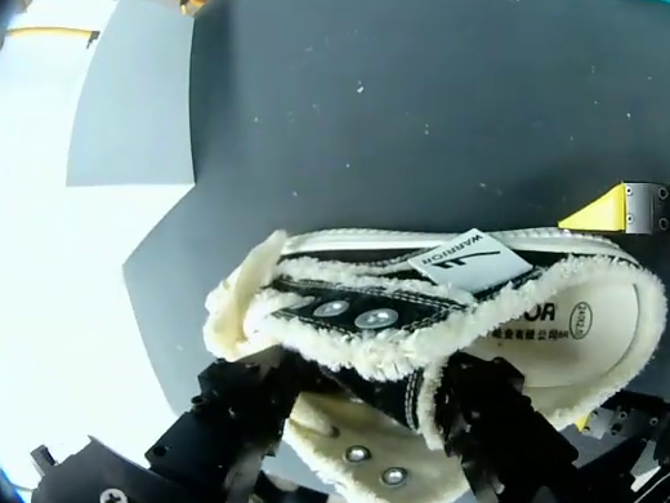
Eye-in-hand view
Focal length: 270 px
Q: How far does the cream insole at column 558, row 337 sit from pixel column 302, row 165?
A: 0.179 metres.
Q: What is the depth value of pixel column 235, row 346?
A: 0.115 metres.
Q: Please tell me the depth of the cream insole at column 558, row 337 as seen from the camera.
A: 0.086 metres.
Q: I'd like the distance from the camera to pixel column 334, row 464.
A: 0.081 metres.
Q: If I'm looking through this camera, how far away is pixel column 302, row 165?
A: 0.177 metres.
